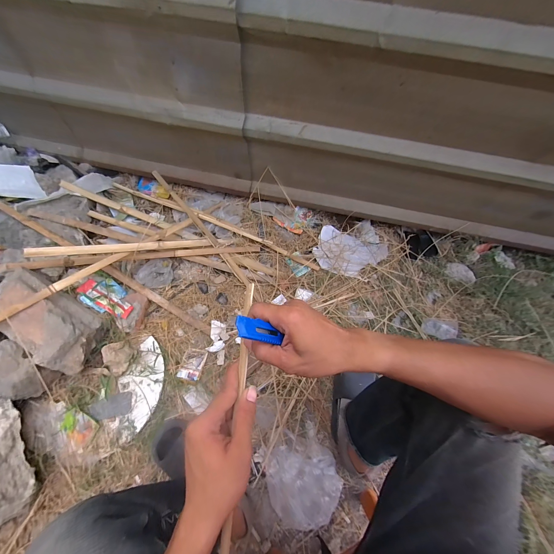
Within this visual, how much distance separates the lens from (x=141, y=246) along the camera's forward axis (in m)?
0.81

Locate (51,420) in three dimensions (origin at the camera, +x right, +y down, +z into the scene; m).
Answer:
(-0.631, 0.402, 0.670)

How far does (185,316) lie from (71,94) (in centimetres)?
84.9

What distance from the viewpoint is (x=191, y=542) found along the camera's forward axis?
217mm

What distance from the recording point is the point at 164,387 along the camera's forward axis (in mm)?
727

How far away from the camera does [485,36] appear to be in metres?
0.48

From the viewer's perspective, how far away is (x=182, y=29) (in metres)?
0.59

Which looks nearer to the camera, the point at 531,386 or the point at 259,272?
the point at 531,386

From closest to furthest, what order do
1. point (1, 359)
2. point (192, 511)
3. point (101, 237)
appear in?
point (192, 511)
point (1, 359)
point (101, 237)

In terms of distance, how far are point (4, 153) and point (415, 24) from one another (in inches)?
59.83

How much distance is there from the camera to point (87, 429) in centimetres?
66.1

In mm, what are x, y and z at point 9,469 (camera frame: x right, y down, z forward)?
(-593, 426, 531)

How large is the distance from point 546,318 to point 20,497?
61.88 inches

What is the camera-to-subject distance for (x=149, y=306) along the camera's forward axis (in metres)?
0.83

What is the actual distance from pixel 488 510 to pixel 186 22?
3.476ft

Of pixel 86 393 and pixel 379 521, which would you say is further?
pixel 86 393

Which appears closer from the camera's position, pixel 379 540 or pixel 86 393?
pixel 379 540

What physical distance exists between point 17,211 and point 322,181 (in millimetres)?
1119

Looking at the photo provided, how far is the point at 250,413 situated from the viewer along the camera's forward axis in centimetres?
26.6

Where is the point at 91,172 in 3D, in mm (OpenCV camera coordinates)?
(-781, -439, 1010)

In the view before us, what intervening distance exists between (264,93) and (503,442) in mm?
909

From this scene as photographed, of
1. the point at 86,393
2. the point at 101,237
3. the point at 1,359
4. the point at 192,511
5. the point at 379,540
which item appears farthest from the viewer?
the point at 101,237

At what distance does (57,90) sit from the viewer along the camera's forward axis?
2.688 feet
